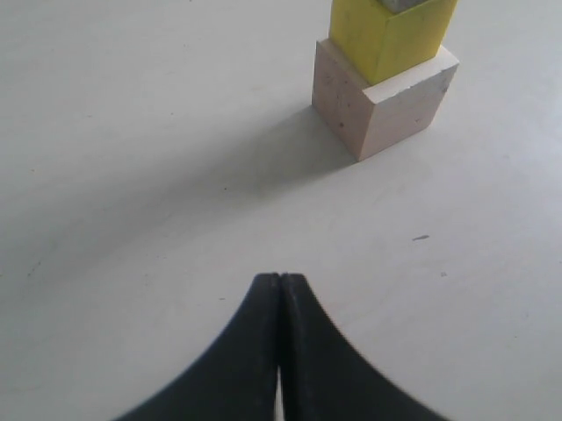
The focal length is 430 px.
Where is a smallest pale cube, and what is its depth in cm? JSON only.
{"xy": [371, 117], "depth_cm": 32.7}
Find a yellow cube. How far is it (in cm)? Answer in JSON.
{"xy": [383, 43], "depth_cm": 28.9}
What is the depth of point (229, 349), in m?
0.079
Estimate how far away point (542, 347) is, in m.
0.305
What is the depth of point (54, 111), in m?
0.412
